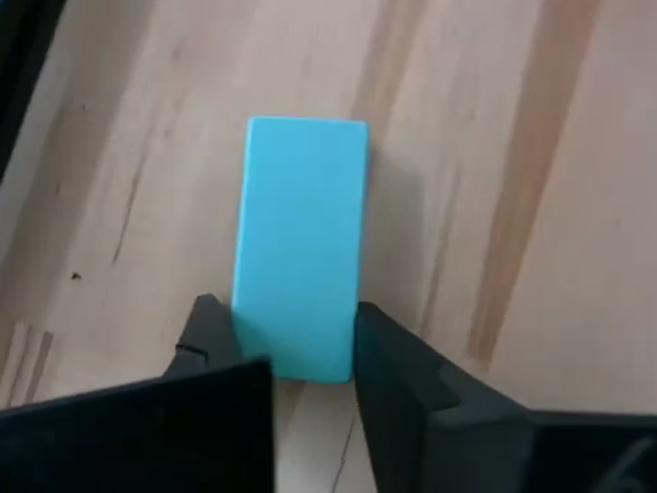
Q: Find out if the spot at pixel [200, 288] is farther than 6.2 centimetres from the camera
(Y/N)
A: Y
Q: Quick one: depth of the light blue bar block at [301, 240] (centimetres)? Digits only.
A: 9.2
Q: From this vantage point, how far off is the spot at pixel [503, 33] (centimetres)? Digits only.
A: 11.0
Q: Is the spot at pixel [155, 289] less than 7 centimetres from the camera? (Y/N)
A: N
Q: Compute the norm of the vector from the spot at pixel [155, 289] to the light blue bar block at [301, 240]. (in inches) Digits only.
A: 1.6
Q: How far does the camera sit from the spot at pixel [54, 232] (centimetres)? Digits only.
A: 10.5
